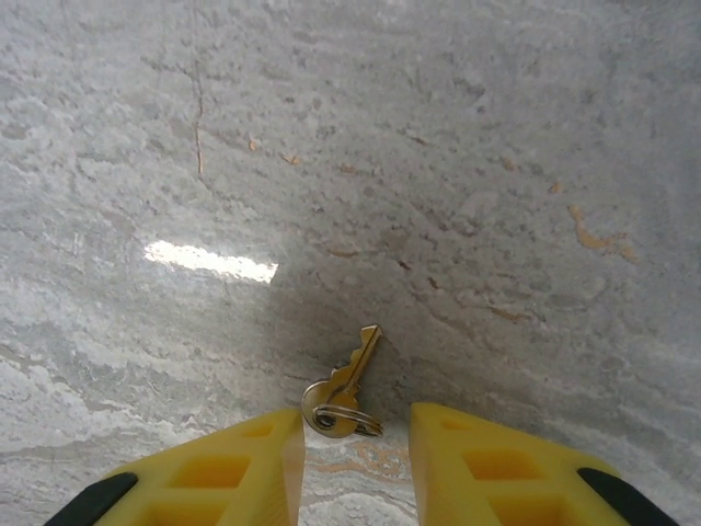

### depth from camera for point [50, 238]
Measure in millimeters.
96 mm

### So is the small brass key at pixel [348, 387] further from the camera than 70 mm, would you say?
yes

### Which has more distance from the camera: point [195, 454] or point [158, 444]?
point [158, 444]

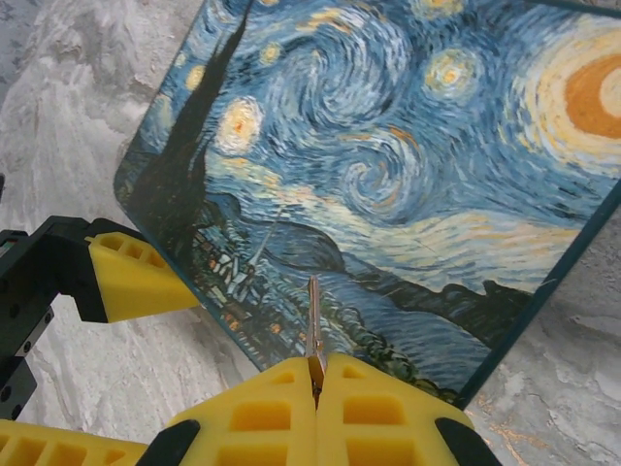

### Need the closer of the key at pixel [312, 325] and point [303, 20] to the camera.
the key at pixel [312, 325]

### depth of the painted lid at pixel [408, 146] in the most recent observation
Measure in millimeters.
106 mm

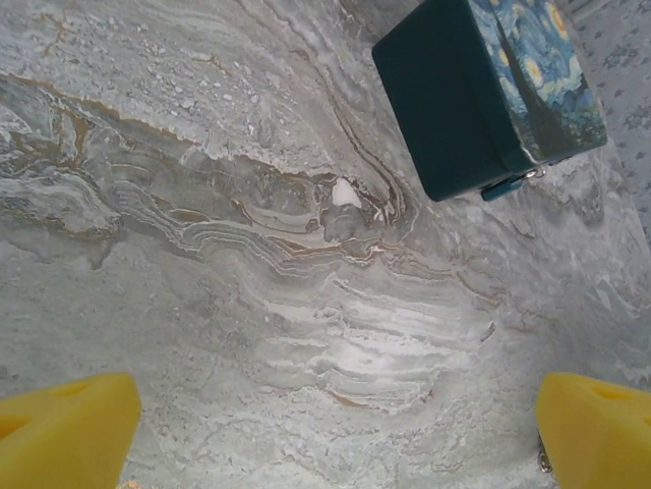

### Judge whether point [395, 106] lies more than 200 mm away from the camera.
yes

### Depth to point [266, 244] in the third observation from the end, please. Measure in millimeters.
88 mm

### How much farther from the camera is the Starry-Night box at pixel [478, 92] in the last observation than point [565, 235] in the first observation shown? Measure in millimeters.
157 mm

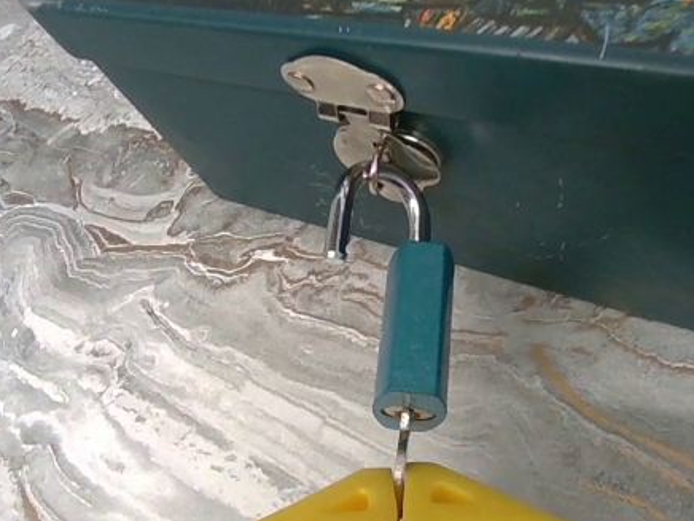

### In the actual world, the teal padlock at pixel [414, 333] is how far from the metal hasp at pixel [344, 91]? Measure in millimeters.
41 mm

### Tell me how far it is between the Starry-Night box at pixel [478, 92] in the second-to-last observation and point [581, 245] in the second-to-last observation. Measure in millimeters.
287 mm

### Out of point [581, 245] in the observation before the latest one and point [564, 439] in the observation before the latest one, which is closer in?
point [564, 439] in the observation before the latest one

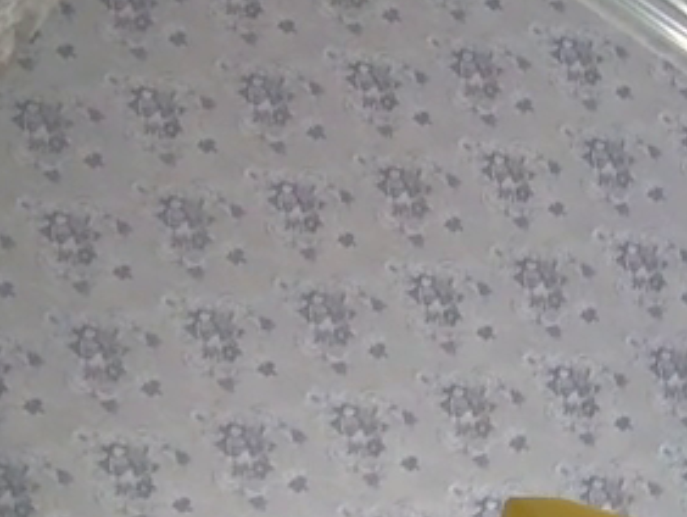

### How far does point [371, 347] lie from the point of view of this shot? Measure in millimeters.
748 mm

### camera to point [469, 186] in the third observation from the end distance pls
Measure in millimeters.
264 mm

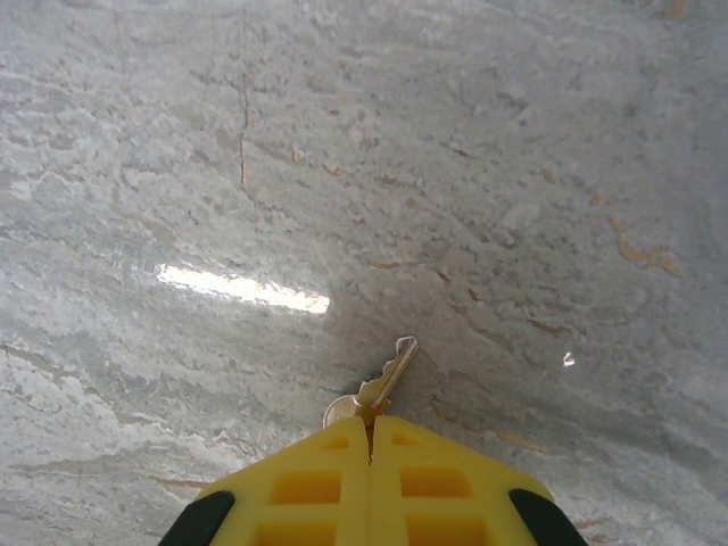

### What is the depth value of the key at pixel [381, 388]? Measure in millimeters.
98 mm

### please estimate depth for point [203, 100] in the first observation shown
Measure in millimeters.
80 mm

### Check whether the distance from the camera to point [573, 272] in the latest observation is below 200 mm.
yes

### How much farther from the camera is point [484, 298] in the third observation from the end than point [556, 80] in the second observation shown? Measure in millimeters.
54 mm

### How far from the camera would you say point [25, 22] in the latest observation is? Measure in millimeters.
86 mm

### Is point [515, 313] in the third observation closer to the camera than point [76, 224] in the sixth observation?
no

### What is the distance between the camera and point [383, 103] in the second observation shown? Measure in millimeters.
112 mm

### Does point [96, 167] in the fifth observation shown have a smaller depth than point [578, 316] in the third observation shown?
no

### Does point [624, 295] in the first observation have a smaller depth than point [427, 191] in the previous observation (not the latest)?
yes

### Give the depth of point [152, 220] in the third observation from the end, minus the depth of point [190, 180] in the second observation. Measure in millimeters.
47 mm

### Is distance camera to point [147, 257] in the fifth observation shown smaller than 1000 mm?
yes

